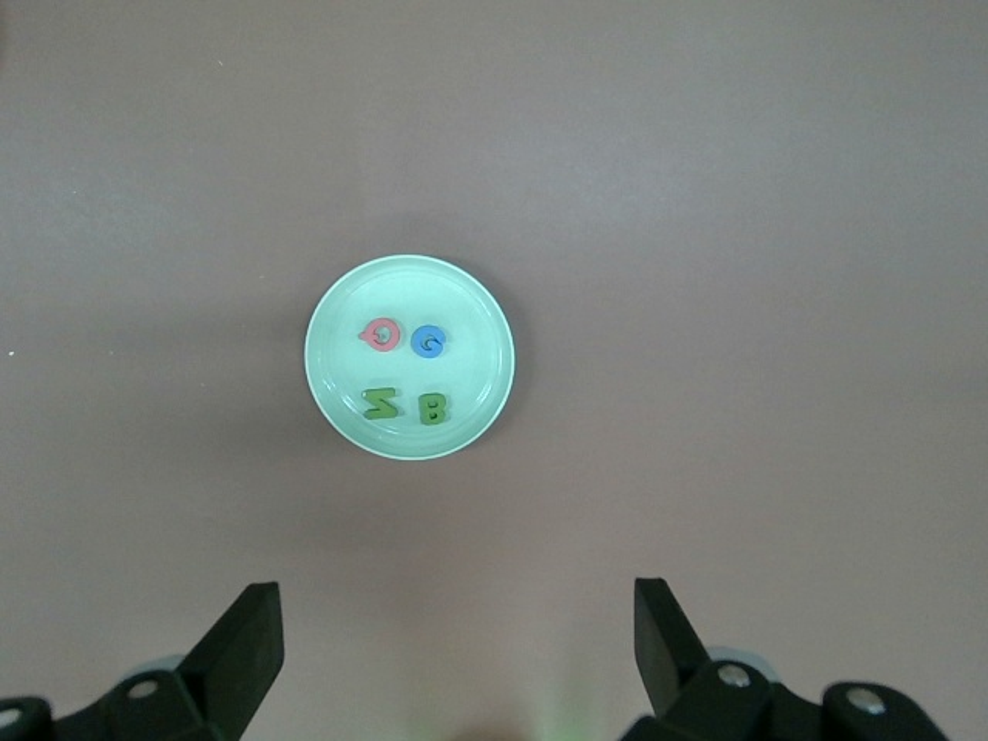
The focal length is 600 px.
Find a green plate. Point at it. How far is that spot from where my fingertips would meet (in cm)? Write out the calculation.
Where the fingertips would meet: pixel (458, 590), depth: about 16.4 cm
Green plate: pixel (409, 348), depth: about 58.5 cm
Forward = object depth - fingertip depth = 58.5 - 16.4 = 42.1 cm
Right of the fingertips: about -7.5 cm
Down from the fingertips: about -8.4 cm
Straight-line distance = sqrt(forward^2 + right^2 + down^2) = sqrt(42.1^2 + (-7.5)^2 + (-8.4)^2) = 43.6 cm
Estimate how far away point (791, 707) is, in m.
0.102
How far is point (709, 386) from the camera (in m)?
0.598
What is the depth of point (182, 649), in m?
0.665
